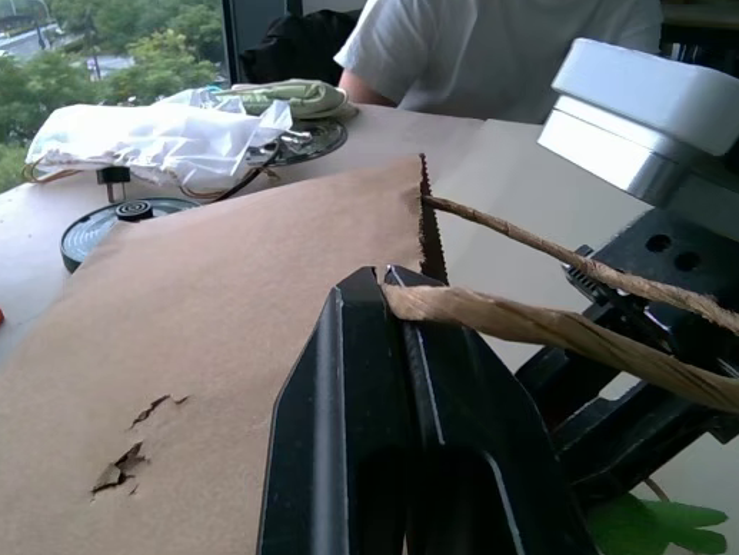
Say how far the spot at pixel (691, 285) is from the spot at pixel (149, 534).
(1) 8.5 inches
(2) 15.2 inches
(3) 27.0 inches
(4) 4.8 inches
(4)
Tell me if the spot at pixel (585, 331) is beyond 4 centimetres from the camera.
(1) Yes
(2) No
(1)
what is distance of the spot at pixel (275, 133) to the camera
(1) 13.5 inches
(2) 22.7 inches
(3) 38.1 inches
(2)
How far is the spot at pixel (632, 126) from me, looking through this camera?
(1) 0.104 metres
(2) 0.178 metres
(1)
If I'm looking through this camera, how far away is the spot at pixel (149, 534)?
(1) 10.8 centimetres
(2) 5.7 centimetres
(1)
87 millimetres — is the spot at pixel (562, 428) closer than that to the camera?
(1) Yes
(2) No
(2)
